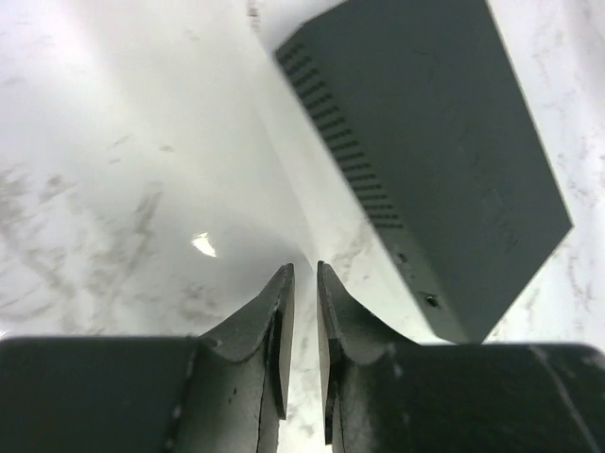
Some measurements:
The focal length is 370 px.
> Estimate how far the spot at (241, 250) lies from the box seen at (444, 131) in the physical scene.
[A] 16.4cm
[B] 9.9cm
B
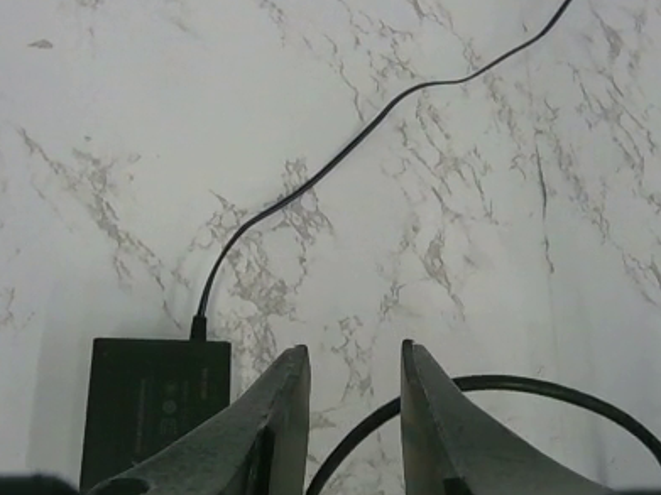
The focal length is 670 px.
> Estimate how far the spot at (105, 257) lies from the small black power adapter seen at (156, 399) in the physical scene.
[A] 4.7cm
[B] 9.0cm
B
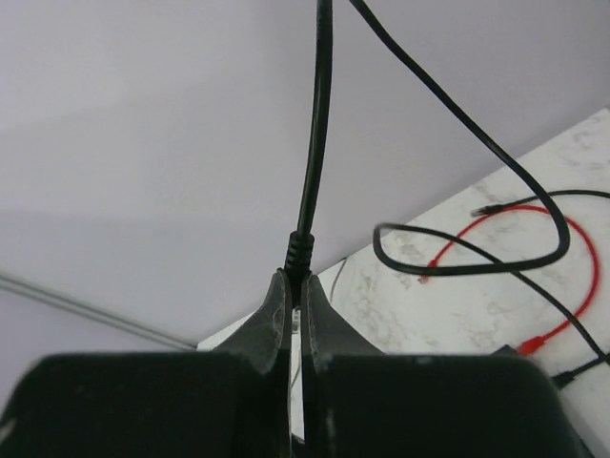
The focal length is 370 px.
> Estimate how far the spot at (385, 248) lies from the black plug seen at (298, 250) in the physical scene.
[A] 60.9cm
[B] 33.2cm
A
